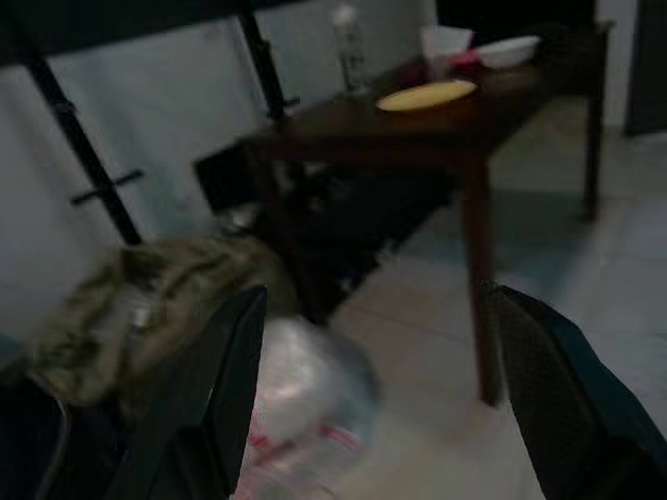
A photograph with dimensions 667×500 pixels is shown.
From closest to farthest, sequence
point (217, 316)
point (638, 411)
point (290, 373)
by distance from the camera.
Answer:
point (638, 411), point (217, 316), point (290, 373)

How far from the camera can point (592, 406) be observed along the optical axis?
70mm

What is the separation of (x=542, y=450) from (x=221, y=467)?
0.201 feet

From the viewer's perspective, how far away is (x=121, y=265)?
1098mm

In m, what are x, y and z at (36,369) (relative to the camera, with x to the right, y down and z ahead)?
(-0.624, 0.264, 0.896)

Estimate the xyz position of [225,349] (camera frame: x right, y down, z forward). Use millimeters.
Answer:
(-21, 20, 82)

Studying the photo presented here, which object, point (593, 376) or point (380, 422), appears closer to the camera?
point (593, 376)

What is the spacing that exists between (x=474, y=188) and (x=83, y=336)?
2.976 ft

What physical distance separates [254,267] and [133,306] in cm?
32.6

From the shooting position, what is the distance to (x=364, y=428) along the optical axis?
3.312ft

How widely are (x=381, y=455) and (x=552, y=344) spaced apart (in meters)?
0.996

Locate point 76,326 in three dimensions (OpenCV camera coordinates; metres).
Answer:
(-0.590, 0.190, 0.976)

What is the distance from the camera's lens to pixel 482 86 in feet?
2.948

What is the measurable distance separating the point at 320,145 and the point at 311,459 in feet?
2.256

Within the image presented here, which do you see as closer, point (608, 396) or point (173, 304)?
point (608, 396)

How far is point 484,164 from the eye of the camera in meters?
0.725

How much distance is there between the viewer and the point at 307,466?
0.931 metres

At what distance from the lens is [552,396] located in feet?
0.263

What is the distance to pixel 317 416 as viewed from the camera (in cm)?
90.8

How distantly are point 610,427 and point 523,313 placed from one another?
30mm

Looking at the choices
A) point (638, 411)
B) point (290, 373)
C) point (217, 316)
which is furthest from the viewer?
point (290, 373)

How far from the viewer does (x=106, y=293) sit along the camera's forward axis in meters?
1.065

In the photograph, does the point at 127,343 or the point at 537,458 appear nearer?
the point at 537,458
